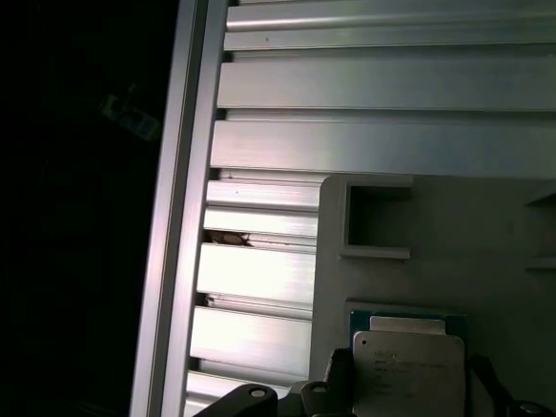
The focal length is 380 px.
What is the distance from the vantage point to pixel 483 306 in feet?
0.496

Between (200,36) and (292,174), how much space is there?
3.76 inches

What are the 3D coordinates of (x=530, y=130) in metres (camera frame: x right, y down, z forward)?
(0.114, -0.035, 0.169)

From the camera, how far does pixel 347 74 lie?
0.651ft

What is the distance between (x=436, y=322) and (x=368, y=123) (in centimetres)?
10.4

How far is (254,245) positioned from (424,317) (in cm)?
9.7

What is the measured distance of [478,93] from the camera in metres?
0.177

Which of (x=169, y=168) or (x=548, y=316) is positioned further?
(x=169, y=168)

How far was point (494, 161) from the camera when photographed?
6.81 inches

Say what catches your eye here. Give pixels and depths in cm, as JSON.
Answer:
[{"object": "cpu", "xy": [409, 380], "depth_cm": 11.8}]

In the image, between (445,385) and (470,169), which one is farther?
(470,169)

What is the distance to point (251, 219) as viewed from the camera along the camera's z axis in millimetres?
204

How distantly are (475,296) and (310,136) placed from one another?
0.109 m

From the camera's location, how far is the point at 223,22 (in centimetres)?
21.6

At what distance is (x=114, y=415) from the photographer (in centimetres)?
110.8

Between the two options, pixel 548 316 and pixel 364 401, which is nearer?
pixel 364 401

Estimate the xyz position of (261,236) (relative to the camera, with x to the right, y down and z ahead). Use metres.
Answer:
(-0.009, 0.015, 0.203)

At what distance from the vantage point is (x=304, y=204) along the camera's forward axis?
0.196 metres
